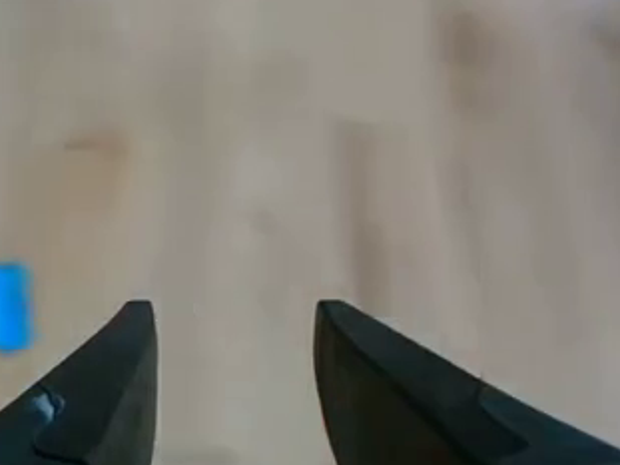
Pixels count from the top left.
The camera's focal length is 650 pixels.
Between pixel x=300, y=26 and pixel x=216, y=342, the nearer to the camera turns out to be pixel x=216, y=342.
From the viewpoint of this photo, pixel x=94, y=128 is 27.0 centimetres away.
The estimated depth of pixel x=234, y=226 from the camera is 25.7 centimetres.
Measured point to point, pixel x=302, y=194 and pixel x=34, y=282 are 11.1 centimetres apart.
